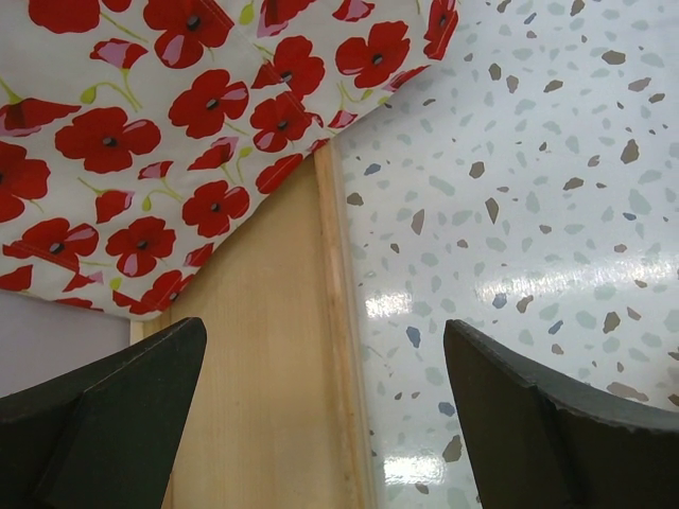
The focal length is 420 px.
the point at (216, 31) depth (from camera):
0.27m
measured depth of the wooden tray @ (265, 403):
0.43m
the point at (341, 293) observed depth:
0.39m
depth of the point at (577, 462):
0.07m
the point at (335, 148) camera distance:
0.44m
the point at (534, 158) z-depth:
0.41m
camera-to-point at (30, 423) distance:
0.06m
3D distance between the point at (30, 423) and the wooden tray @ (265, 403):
0.39m
